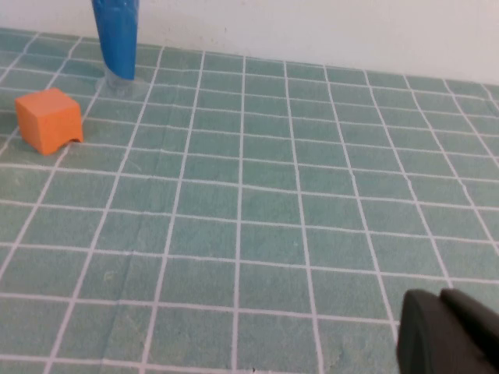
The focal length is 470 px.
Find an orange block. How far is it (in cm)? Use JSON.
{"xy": [49, 117], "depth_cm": 36.8}
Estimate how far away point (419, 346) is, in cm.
9.6
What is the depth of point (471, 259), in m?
0.359
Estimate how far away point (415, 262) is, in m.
0.348
